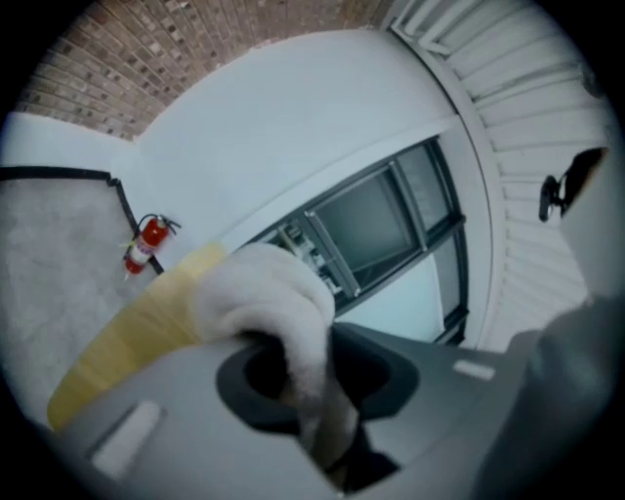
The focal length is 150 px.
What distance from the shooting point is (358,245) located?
3.923ft

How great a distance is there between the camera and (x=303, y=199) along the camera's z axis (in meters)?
0.725

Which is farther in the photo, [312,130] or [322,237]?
[322,237]

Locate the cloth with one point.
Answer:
(269, 298)

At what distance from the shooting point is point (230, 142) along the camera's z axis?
0.597 m

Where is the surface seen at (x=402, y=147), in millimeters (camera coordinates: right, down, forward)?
(532, -613, 701)

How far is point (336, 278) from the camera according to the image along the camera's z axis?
113.9cm

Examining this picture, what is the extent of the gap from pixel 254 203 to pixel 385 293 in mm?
1276

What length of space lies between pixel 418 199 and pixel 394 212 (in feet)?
1.035

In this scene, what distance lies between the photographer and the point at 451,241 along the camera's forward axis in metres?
1.227

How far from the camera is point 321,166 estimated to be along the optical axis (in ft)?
2.258

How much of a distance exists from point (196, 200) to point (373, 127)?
3.453 feet

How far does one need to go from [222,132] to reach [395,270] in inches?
60.76

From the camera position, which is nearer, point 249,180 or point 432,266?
point 249,180

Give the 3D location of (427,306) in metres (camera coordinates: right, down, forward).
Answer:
(1.300, 0.652, 1.387)

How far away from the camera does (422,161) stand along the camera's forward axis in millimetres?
1058

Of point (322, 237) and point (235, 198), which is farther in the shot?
point (322, 237)

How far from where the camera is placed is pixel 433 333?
1.561m
